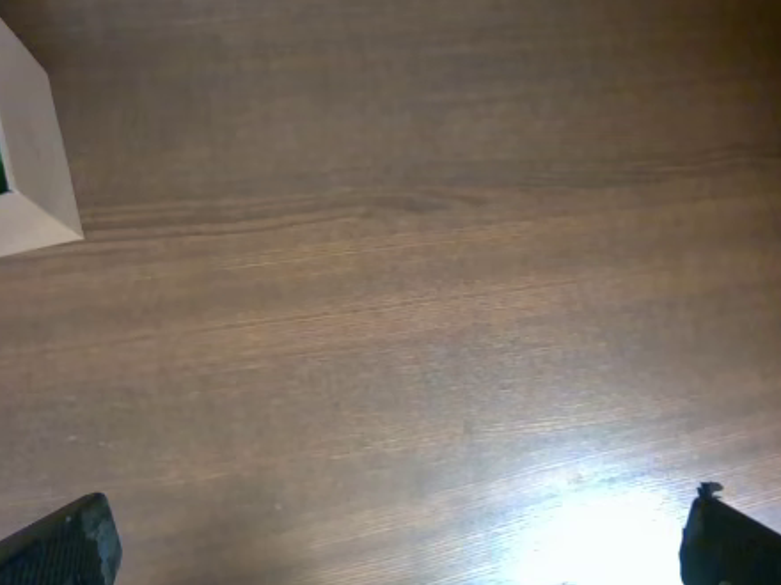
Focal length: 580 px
What's the approach-axis offset to the box @ (25,165) from the fingertips? Answer in cm. Answer: approximately 28.5 cm
need to line the fingers up with the box @ (25,165), which way, left or right? Answer: left
How far is the box @ (25,165) displaced vertically from the end effector's aim, in the end effector frame? Answer in cm. Answer: up: 0.8 cm
